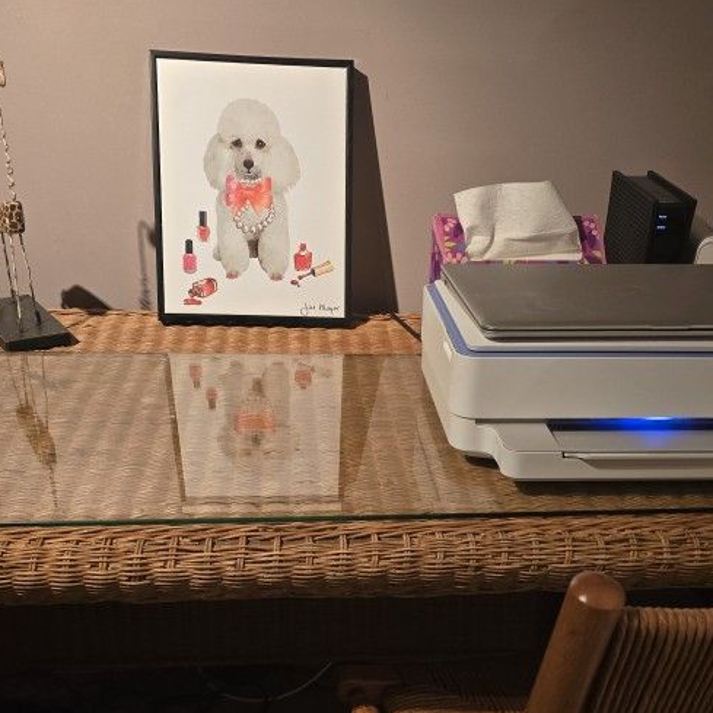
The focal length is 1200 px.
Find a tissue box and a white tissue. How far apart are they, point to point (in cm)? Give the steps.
Tissue box: at (457, 242), depth ~ 152.0 cm
White tissue: at (516, 222), depth ~ 151.2 cm
Difference in the image plane ~ 7.9 cm
Depth difference = 152.0 - 151.2 = 0.8 cm
Distance = sqrt(difference in the image plane**2 + depth difference**2) = sqrt(7.9**2 + 0.8**2) = 7.9 cm
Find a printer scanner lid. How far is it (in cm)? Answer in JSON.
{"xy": [630, 301], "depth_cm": 117.6}
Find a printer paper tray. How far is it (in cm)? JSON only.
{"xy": [672, 443], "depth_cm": 115.1}
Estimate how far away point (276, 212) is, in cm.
151.3
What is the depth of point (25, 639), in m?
1.717
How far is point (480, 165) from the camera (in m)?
1.564
